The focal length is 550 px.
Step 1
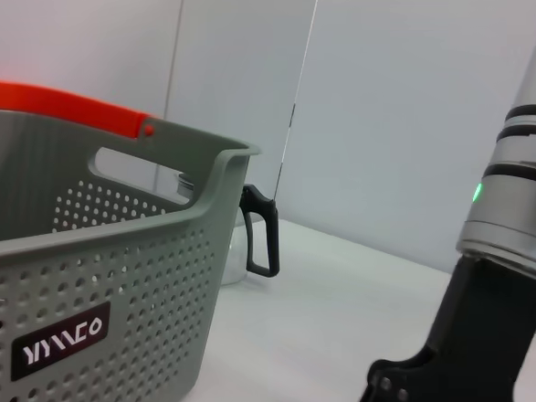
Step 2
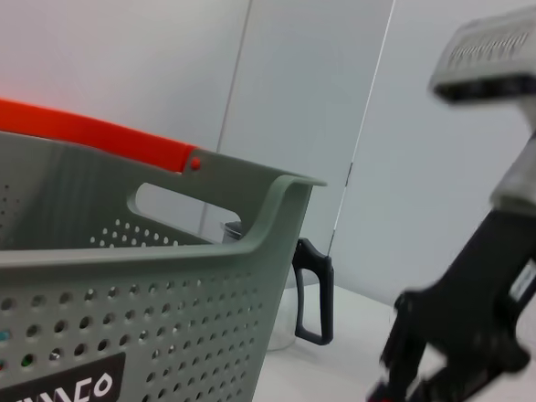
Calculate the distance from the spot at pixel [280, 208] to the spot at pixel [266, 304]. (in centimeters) Approximately 6.0 centimetres
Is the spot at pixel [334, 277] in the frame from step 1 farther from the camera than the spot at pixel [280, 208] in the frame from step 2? Yes
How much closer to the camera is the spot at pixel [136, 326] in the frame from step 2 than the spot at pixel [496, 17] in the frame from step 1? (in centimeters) 63.1 centimetres
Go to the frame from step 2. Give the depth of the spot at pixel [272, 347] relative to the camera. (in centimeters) Approximately 57.8 centimetres
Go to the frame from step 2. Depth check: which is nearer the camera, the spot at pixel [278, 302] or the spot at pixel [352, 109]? The spot at pixel [278, 302]
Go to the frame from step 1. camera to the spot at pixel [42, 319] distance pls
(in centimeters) Approximately 25.3 centimetres
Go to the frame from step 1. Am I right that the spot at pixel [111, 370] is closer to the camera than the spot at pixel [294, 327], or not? Yes
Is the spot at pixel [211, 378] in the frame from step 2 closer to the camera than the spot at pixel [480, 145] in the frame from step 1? Yes
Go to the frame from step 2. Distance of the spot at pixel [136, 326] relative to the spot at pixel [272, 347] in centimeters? Approximately 37.5 centimetres
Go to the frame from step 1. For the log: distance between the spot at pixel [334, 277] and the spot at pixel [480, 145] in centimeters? Approximately 32.9 centimetres
